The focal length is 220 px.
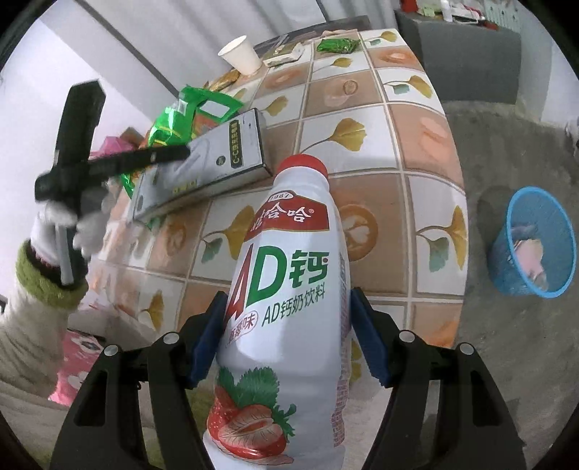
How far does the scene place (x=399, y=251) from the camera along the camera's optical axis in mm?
135

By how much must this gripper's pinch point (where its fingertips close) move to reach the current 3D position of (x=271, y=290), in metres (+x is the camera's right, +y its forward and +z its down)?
(-0.007, -0.042, -0.016)

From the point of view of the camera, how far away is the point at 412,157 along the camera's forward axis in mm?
156

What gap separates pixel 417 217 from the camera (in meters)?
0.139

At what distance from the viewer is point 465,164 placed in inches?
21.83

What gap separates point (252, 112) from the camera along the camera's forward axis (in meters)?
0.207

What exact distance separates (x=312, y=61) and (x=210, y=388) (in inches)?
19.00

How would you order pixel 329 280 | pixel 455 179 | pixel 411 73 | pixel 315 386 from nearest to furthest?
pixel 315 386 < pixel 329 280 < pixel 455 179 < pixel 411 73

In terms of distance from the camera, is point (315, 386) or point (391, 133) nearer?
point (315, 386)

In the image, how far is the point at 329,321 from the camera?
0.279 ft

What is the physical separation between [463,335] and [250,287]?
0.618 metres

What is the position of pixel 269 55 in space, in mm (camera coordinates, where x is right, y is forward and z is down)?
(-35, 332, -364)

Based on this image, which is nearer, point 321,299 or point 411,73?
point 321,299

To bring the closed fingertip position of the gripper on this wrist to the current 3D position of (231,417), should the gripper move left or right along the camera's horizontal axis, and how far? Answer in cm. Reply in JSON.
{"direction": "left", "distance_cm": 2.3}

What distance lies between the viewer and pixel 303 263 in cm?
9.4

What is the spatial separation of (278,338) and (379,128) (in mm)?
197

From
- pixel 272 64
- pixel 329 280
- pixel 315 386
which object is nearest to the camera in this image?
pixel 315 386

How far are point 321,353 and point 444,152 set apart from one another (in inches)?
7.74

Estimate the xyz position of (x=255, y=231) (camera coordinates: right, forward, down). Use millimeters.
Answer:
(-15, 109, -3)

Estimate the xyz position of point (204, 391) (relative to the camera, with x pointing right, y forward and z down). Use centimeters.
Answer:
(-7.3, 15.3, 13.5)

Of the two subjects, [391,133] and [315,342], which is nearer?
[315,342]

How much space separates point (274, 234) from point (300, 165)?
0.208 feet

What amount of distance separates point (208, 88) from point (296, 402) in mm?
630

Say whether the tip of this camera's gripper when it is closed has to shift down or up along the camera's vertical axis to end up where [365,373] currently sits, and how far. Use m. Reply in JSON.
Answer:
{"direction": "down", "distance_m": 0.048}

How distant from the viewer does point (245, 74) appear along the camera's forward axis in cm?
38.9

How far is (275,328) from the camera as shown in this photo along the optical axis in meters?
0.080

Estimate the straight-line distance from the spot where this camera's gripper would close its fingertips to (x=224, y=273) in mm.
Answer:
85
